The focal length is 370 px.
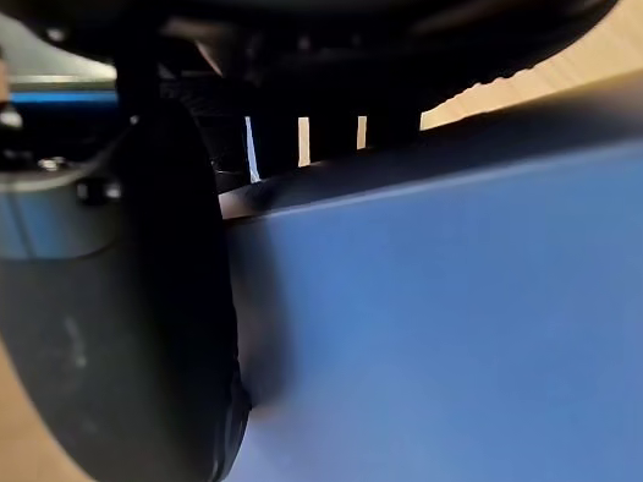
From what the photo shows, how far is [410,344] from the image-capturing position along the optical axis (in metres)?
0.060

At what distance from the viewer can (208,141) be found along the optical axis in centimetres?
10.4

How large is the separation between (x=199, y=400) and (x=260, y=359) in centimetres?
1.6

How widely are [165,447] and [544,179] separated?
7.3 centimetres

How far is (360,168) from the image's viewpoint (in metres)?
0.067

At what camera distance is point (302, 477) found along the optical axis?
91 mm

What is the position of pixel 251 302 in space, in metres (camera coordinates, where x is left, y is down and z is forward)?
(0.015, 0.013, 0.078)

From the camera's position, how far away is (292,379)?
0.255ft

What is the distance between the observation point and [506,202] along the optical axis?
0.149 ft

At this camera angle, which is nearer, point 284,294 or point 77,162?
point 77,162

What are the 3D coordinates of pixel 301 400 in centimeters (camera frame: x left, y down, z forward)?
(0.4, 3.4, 7.9)

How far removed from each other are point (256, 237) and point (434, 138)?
0.038 meters

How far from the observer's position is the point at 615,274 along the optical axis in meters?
0.042

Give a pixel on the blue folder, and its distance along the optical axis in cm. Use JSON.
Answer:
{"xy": [482, 335], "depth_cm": 5.3}

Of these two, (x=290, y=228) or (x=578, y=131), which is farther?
(x=290, y=228)

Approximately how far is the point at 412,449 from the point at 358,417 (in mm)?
11

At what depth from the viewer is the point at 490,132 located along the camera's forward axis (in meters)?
0.056
